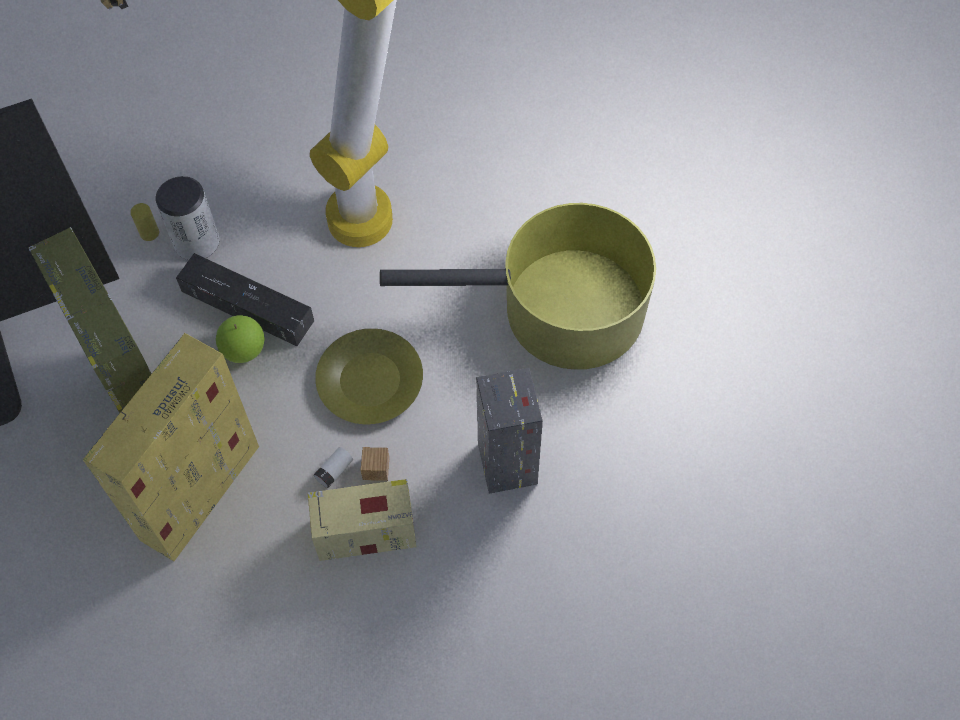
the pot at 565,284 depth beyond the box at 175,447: 0.34 meters
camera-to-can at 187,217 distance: 1.76 meters
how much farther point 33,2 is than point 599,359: 0.34 meters
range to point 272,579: 1.64 meters
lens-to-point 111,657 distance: 1.59 meters
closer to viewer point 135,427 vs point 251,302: point 135,427
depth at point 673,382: 1.76 meters
